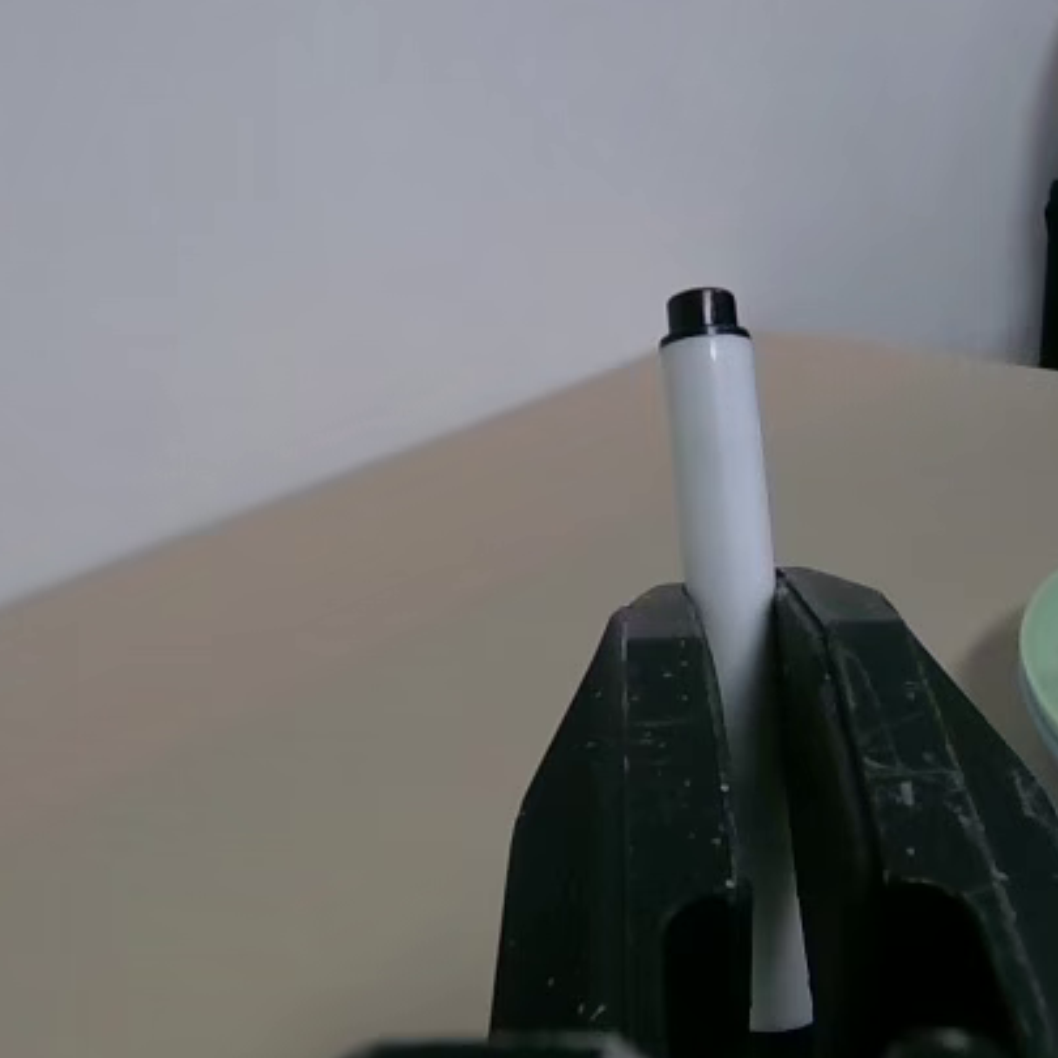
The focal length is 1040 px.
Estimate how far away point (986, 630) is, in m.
0.401
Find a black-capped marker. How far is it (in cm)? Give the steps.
Pixel: (719, 586)
Edges: (700, 288), (778, 1031)
Span in the image = sqrt((778 - 700)^2 + (1031 - 288)^2) = 747 px
Real span: about 6.4 cm
Distance = focal length * real span / span in the image = 1040 * 6.4 / 747 = 8.9 cm
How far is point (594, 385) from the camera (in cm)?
65.9
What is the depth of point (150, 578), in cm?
47.1
